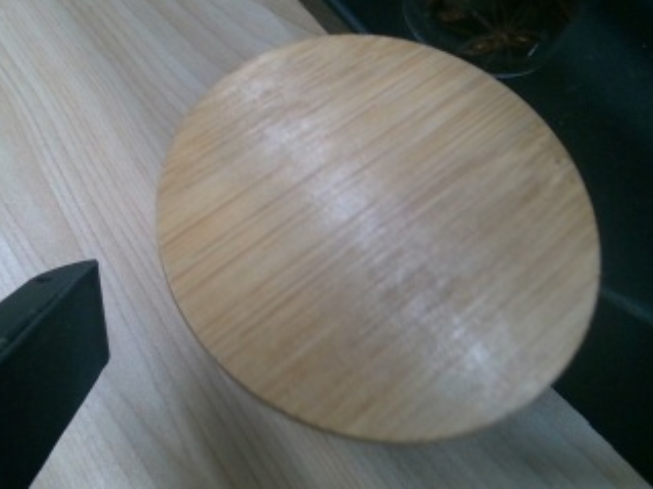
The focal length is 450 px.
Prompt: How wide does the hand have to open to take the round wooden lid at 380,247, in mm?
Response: Something like 65 mm.

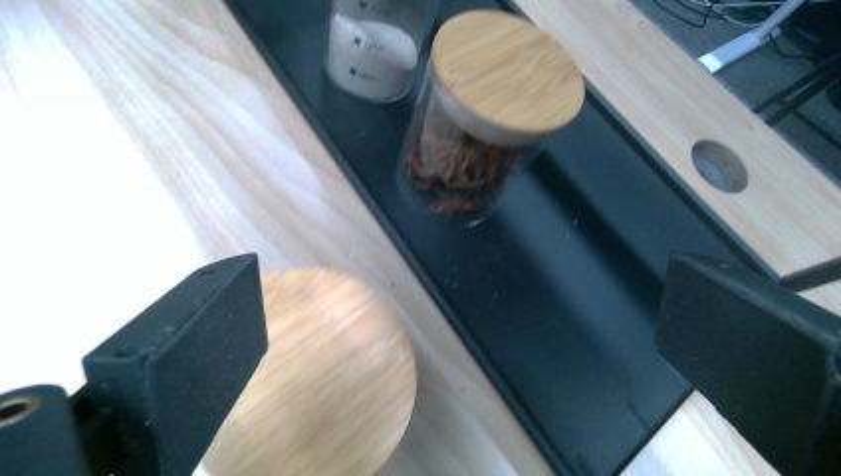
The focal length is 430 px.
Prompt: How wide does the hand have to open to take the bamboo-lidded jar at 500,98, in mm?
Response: Something like 60 mm.

